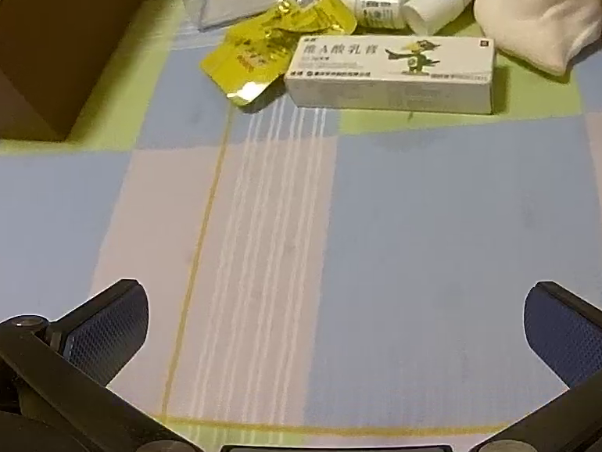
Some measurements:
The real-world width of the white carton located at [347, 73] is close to 47 mm.
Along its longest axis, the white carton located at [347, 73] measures 124 mm.
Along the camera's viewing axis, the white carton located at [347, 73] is 348 mm out.
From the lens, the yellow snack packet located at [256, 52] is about 395 mm away.
